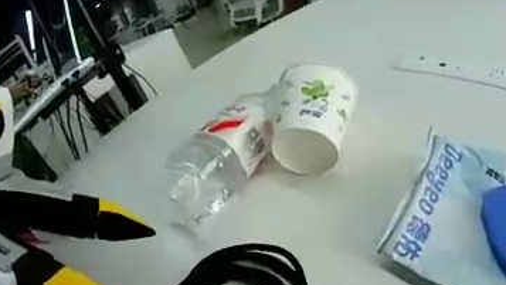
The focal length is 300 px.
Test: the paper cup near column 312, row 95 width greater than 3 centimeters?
Yep.
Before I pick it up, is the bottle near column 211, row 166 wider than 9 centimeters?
Nope.
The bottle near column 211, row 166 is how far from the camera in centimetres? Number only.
22.8
